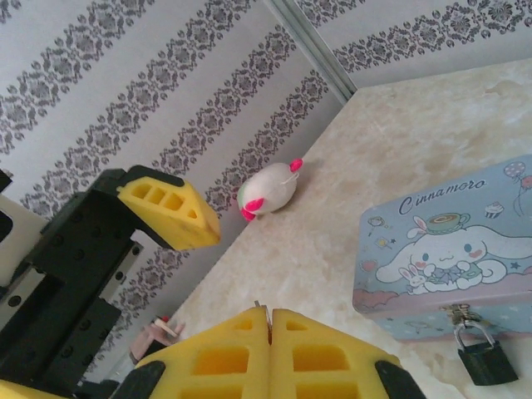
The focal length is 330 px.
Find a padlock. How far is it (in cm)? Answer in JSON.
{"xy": [486, 363], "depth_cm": 25.2}
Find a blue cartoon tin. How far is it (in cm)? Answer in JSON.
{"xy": [444, 258], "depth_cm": 27.6}
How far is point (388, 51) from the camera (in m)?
0.655
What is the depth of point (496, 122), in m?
0.427
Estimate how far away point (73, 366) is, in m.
0.189
